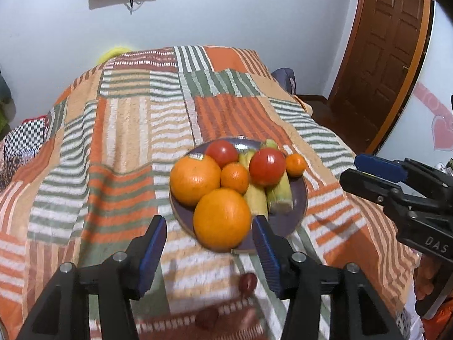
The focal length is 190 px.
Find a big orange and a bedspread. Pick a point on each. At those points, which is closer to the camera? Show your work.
Big orange: at (222, 216), depth: about 18.2 cm
Bedspread: at (90, 192), depth: about 21.8 cm
Compare the depths: 18.2 < 21.8
Closer to the camera: big orange
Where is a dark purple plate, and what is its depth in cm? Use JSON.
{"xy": [283, 225], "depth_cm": 22.8}
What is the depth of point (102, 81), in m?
0.365
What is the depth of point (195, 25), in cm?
99.4
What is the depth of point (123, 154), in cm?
30.8
